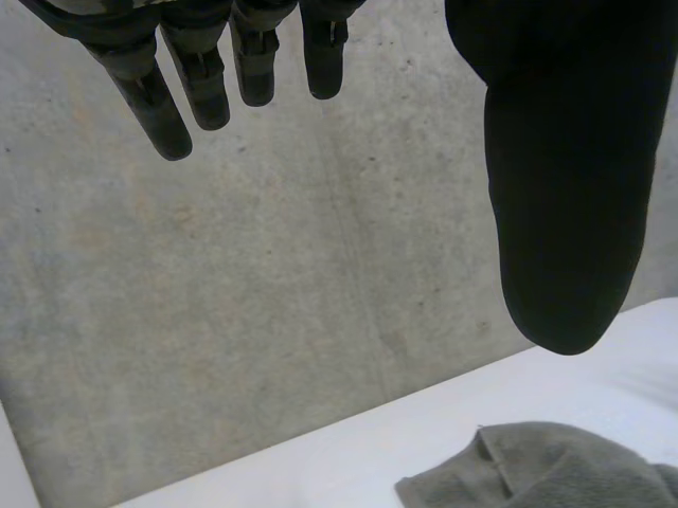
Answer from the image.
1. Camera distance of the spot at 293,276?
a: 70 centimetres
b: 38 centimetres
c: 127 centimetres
a
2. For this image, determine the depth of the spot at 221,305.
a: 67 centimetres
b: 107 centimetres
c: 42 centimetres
a
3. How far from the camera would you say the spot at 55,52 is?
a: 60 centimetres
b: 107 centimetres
a
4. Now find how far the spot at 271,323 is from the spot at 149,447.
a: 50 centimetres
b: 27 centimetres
b
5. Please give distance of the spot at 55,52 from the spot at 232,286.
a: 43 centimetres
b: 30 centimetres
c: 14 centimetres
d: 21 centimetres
a
